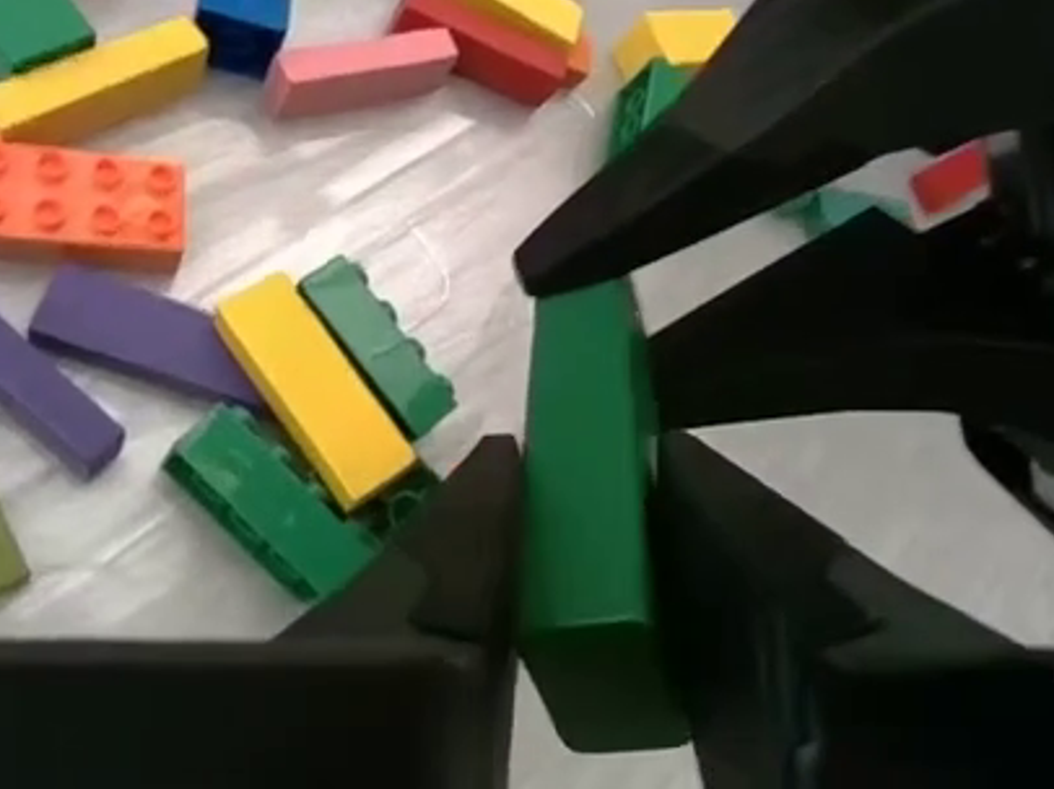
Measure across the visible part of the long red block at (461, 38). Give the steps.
Actual size ~ 7.5 cm
Edges: (399, 8), (559, 86)
Size in the image = sqrt((559 - 399)**2 + (86 - 8)**2) = 178 px
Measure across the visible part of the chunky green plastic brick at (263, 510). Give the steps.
Actual size ~ 2.7 cm
Edges: (237, 538), (298, 475)
Size in the image = sqrt((298 - 237)**2 + (538 - 475)**2) = 88 px
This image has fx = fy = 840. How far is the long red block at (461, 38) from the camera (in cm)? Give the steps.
Distance from the camera = focal length * actual size / size in the image = 840 * 7.5 / 178 = 35.4 cm
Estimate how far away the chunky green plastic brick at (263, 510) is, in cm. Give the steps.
Distance from the camera = focal length * actual size / size in the image = 840 * 2.7 / 88 = 25.8 cm
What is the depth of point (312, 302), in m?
0.269
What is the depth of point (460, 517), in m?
0.080
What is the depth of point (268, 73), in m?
0.309
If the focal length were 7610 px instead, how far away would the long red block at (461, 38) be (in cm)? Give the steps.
Distance from the camera = focal length * actual size / size in the image = 7610 * 7.5 / 178 = 320.6 cm
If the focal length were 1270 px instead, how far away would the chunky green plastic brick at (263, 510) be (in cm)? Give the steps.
Distance from the camera = focal length * actual size / size in the image = 1270 * 2.7 / 88 = 39.0 cm
